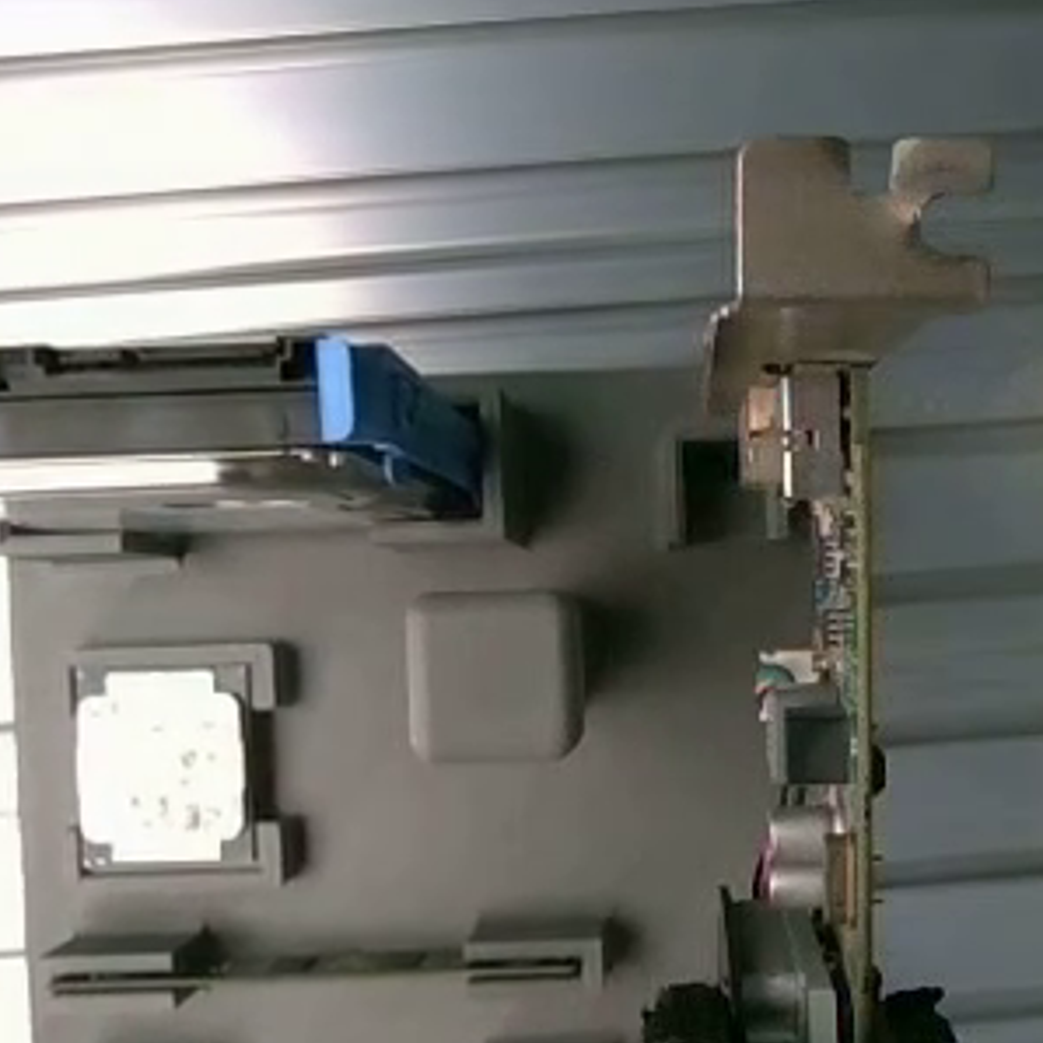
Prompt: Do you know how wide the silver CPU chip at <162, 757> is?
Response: 1.7 inches.

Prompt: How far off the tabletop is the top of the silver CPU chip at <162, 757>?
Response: 0.9 inches.

